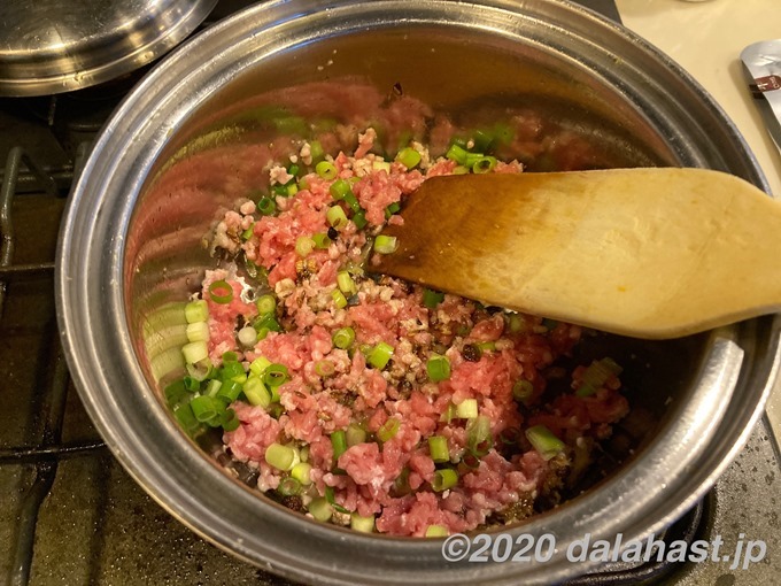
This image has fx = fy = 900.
Quick check: the raw ground pork wider than 30 centimeters?
Answer: No.
depth from camera for the raw ground pork
I need it in centimeters. Number only.
Answer: 30.1
